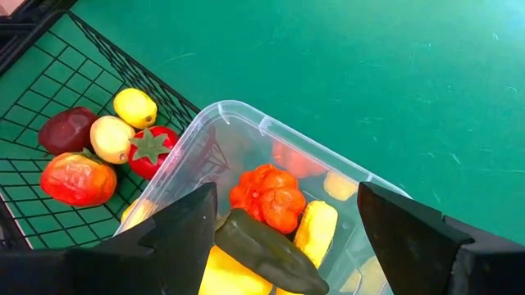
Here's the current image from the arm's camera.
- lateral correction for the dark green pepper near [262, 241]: 1.4cm left
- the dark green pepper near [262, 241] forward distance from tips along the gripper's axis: 8.0cm
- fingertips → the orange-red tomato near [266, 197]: 14.2cm
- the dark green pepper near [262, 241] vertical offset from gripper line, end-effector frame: 9.1cm down
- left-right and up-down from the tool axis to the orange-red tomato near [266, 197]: 1.2cm left, then 7.4cm down
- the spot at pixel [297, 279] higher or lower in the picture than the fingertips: lower
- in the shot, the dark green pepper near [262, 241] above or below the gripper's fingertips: below
